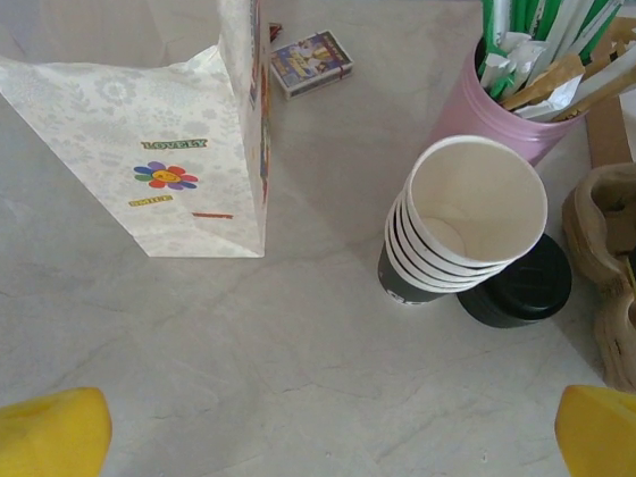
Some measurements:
How far does the camera sit from the point at (378, 184)? Give it in mm. Roughly is fine. Roughly 473 millimeters from the viewpoint.
What's the depth to the point at (243, 378)? Give it in mm. Roughly is fine. Estimated at 396 millimeters.
what's the real distance the point at (241, 81) to the point at (55, 264)
Give it in mm. Roughly is fine. I get 303 millimeters.
how far past the point at (583, 33) is the point at (55, 264), depth-wise
Give it in mm. Roughly is fine. 88 millimeters, approximately.
Between the point at (583, 33) and the point at (378, 184), what's the distance? Give it in mm. Roughly is fine. approx 220 millimeters
